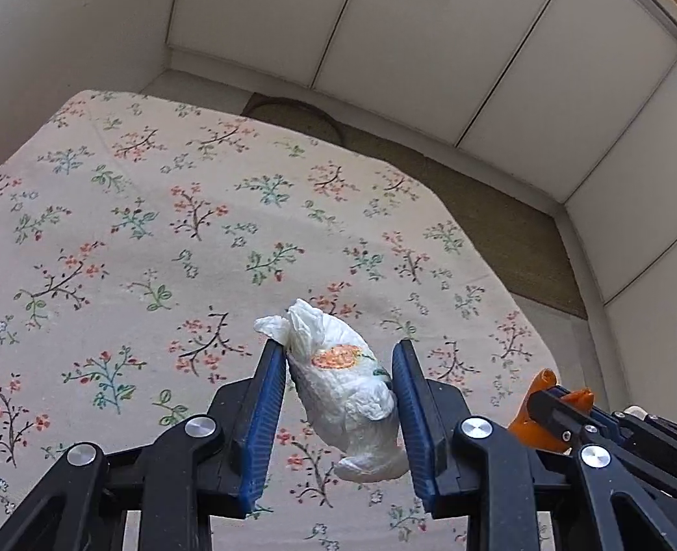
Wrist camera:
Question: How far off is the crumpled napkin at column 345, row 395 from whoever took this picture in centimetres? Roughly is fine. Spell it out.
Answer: Ten centimetres.

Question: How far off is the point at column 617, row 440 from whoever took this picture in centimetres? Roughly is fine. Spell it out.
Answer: Fifteen centimetres.

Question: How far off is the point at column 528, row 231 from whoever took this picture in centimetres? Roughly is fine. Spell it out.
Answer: One hundred two centimetres.

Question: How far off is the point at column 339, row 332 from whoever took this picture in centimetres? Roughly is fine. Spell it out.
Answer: Twelve centimetres.

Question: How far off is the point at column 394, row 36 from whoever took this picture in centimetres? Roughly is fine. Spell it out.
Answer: Seventy-seven centimetres.

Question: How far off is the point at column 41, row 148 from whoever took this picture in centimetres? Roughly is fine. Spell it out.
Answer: Twenty-nine centimetres.

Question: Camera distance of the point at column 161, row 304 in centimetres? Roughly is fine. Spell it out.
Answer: Twenty-seven centimetres.

